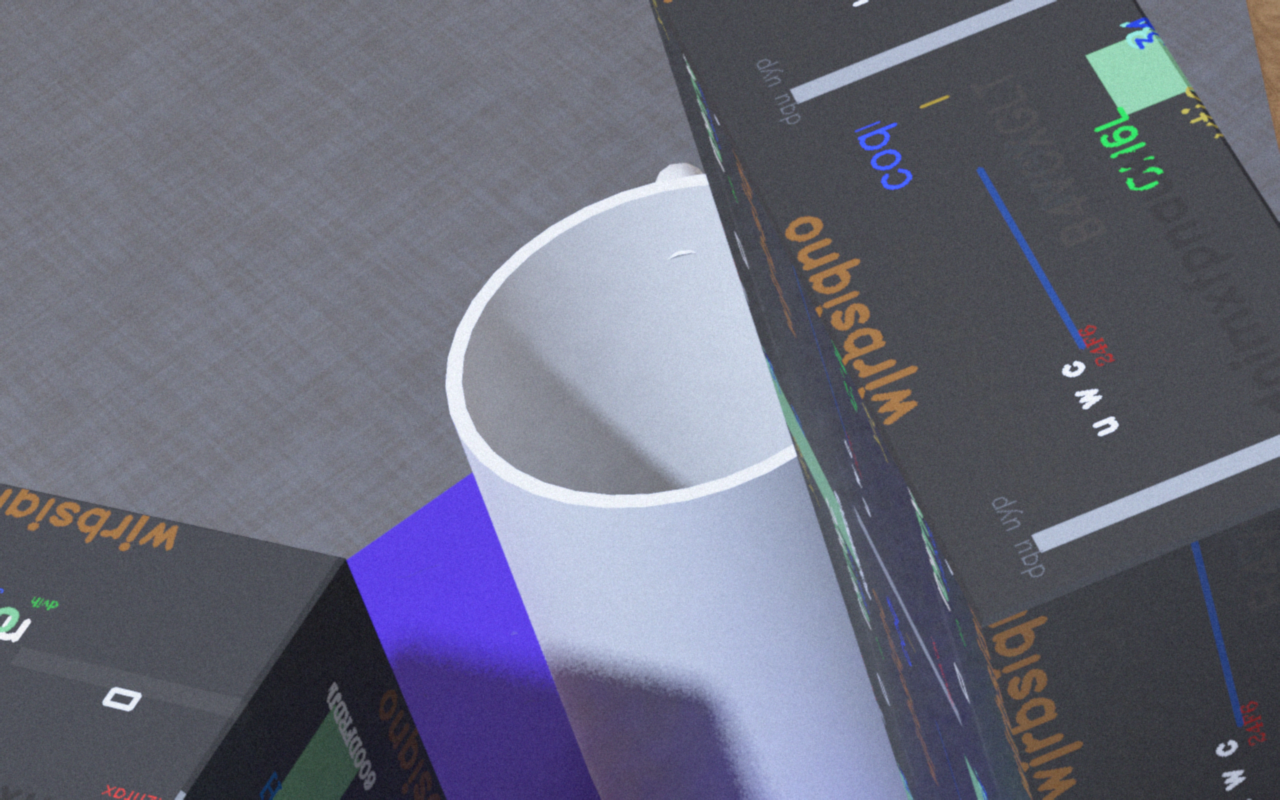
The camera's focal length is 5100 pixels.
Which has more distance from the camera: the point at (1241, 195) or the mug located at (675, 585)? The mug located at (675, 585)
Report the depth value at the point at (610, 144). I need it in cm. About 215.5 centimeters
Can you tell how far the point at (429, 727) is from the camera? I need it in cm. About 101.6 centimeters
